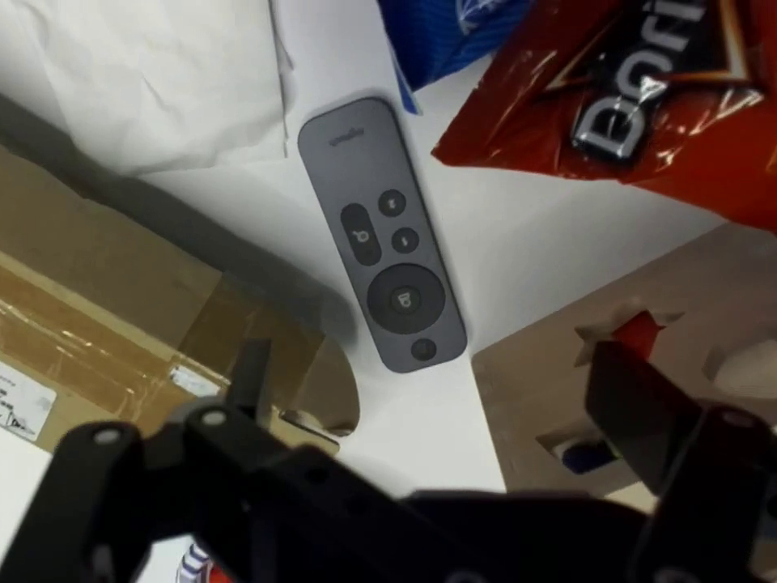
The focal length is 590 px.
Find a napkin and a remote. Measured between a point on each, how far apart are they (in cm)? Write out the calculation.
Napkin: pixel (176, 80), depth ≈ 26.7 cm
Remote: pixel (383, 234), depth ≈ 28.7 cm
Difference in the image plane ≈ 11.7 cm
Depth difference = 28.7 - 26.7 = 2.0 cm
Total distance = √(difference in the image plane² + depth difference²) = √(11.7² + 2.0²) = 11.9 cm
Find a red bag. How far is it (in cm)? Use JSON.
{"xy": [644, 122], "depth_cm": 19.4}
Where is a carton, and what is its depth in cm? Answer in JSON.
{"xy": [61, 250], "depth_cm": 23.6}
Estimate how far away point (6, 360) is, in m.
0.267
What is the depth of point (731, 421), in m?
0.114
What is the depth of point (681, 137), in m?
0.192
